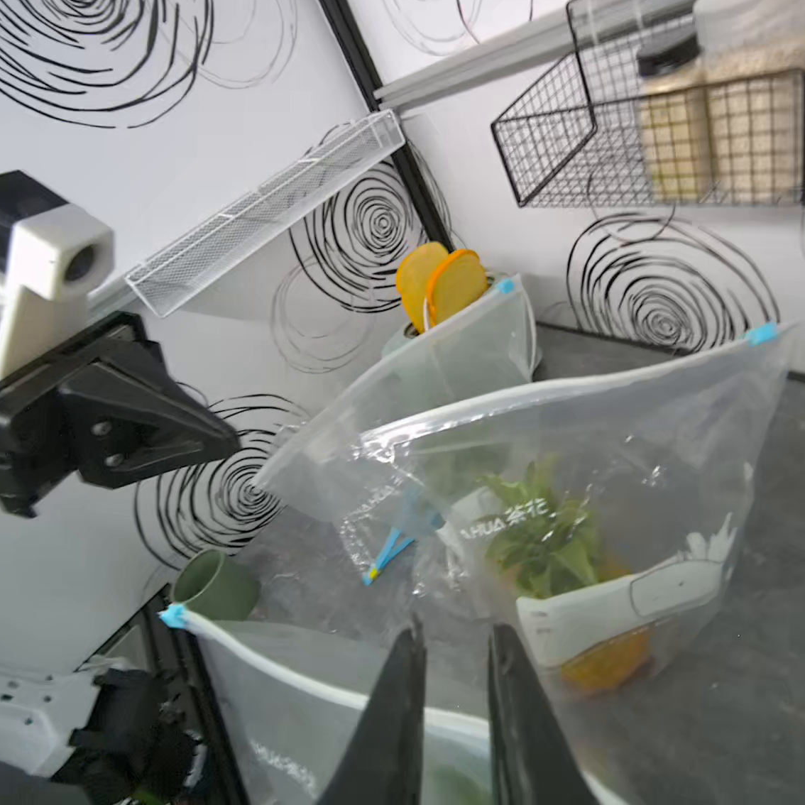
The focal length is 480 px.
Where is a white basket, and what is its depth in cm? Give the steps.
Pixel: (236, 232)
Endpoints: (141, 298), (398, 125)
Apparent span = √((398 − 141)² + (298 − 125)²) = 310 px
Actual span ≈ 44.3 cm
Distance = focal length × actual span / apparent span = 480 × 44.3 / 310 = 68.6 cm
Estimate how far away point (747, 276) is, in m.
0.58
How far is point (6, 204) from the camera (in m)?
0.19
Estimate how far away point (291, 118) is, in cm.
75.5
